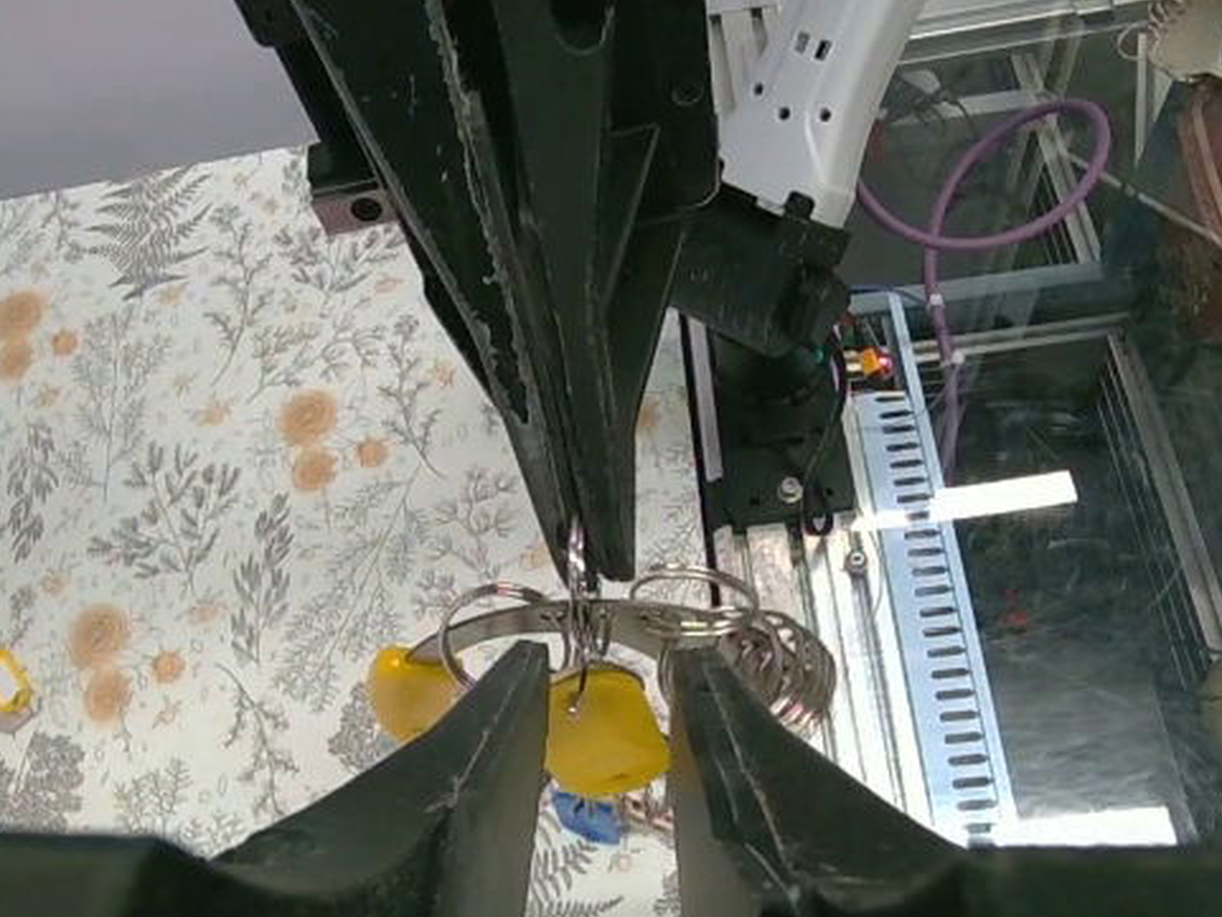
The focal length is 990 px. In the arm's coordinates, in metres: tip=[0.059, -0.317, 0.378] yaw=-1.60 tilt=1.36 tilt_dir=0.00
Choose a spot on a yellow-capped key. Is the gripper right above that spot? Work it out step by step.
Yellow-capped key: pixel (407, 692)
Going straight down, the gripper lands at: (613, 693)
Error right in the picture ≈ -0.043 m
Error up in the picture ≈ 0.010 m
Picture right, in the arm's axes = (cos(yaw), sin(yaw)) = (cos(-1.60), sin(-1.60)) = (-0.029, -1.000)
Picture up, in the arm's axes = (-sin(yaw), cos(yaw)) = (1.000, -0.029)
Move = error right × picture right + error up × picture up = -0.043 × (-0.029, -1.000) + 0.010 × (1.000, -0.029) = (0.011, 0.043) m
Goal = tip + move = (0.059, -0.317) + (0.011, 0.043) = (0.070, -0.274) m
Distance to move = √(0.011² + 0.043²) = 0.044 m
Lined up (within 0.02 m)? 0.044 ≥ 0.02, so no
